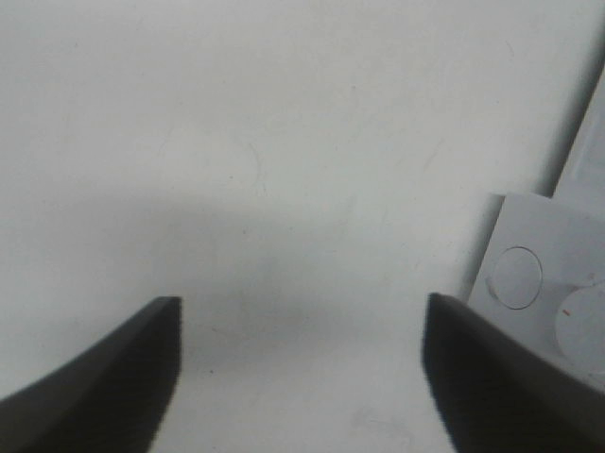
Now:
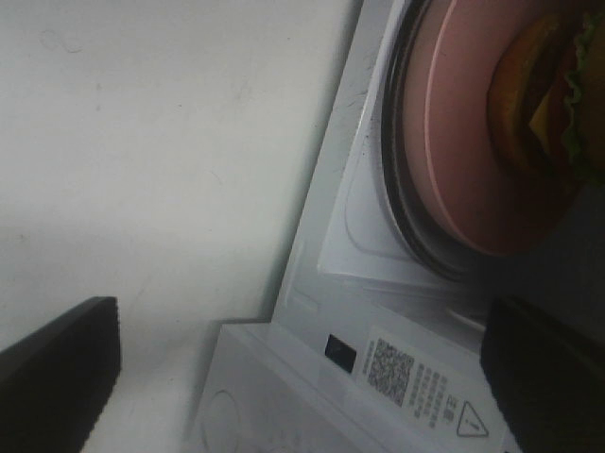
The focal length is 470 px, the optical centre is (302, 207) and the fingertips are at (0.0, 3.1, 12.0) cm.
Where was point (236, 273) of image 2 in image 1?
[518, 146]
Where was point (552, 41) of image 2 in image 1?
out of view
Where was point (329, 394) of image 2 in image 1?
out of view
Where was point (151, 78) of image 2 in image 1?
out of view
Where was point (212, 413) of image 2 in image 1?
[500, 269]
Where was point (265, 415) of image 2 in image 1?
[581, 257]
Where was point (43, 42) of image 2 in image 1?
out of view
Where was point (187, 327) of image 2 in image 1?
[469, 194]
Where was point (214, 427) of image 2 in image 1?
[504, 280]
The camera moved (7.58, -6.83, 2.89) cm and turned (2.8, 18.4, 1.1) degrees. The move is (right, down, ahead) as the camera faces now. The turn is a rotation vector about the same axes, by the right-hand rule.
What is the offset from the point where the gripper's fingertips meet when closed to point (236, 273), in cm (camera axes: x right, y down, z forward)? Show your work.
Same point in image 1: (518, 146)
Lens distortion: small
With the camera's turn undone = (518, 146) rotated by (-2.8, -18.4, -1.1) degrees = (352, 171)
Parallax in x = 352 - 236 = 116 px
Pixels from centre = 352 - 302 = 50 px
Depth = (focal length × move right - pixels from centre × move ahead) / parallax = (470 × 7.58 - 50 × 2.89) / 116 = (3562.6 - 144.5) / 116 = 3418.1 / 116 = 29.5 cm
Right of the camera = (x - centre x) × depth / focal length = (236 - 302) × 29.5 / 470 = -4.1 cm
Down from the camera = (y - centre y) × depth / focal length = (273 - 207) × 29.5 / 470 = 4.1 cm
From the fingertips = (right, down, depth) - fingertips = (-4.1, 4.1, 29.5) - (0.0, 3.1, 12.0) = (-4.1, 1.0, 17.5) cm
Between the fingers? no
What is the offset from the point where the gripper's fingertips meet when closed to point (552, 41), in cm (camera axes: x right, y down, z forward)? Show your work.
Same point in image 1: out of view, so can't triangulate
Depth by eye ≈ 29.4 cm
Right of the camera ≈ 15.5 cm
Down from the camera ≈ -10.2 cm
From the fingertips = (right, down, depth) - fingertips = (15.5, -10.2, 29.4) - (0.0, 3.1, 12.0) = (15.5, -13.3, 17.4) cm
Between the fingers? no
